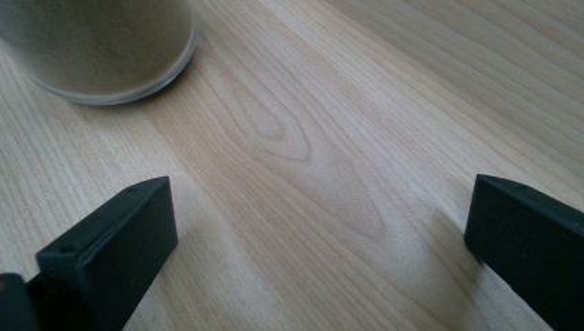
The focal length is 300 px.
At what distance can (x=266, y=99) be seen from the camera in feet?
0.540

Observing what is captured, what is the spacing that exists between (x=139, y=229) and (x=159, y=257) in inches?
0.58

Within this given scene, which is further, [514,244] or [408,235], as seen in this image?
[408,235]

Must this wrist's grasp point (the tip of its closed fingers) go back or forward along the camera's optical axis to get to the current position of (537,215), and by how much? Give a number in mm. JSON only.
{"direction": "back", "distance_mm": 41}

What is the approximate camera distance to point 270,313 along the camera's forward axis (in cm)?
11.8

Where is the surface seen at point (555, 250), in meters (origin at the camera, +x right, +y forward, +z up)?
(0.060, 0.068, -0.019)

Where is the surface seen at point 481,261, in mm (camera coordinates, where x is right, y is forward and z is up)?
(81, 126, -40)

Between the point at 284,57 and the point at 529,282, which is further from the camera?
the point at 284,57

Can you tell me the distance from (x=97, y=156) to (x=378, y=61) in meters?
0.163

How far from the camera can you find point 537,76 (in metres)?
0.176

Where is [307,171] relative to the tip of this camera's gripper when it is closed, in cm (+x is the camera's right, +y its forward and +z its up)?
(-0.1, 3.3, 0.6)

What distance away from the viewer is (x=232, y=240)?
0.427ft

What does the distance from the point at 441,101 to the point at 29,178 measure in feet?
0.705

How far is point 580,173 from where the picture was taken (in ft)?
0.481

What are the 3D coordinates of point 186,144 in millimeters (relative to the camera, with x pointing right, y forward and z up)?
(-53, 151, 11)

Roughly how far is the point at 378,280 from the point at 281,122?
89 mm

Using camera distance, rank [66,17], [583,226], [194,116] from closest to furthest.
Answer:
[583,226] < [66,17] < [194,116]

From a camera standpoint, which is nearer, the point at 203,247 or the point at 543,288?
the point at 543,288

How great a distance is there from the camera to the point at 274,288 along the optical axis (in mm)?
122

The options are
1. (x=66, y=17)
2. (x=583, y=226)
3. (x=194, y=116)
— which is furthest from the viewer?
(x=194, y=116)

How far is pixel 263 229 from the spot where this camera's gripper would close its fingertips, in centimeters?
3.5

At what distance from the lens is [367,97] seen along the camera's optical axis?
0.166 meters

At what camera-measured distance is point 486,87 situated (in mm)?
171

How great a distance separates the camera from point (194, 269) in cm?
12.4

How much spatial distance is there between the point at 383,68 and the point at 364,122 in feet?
0.139

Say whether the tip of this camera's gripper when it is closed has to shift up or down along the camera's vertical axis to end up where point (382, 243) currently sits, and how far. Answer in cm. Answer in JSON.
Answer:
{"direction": "down", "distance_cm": 2.5}

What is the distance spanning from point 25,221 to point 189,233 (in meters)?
0.074
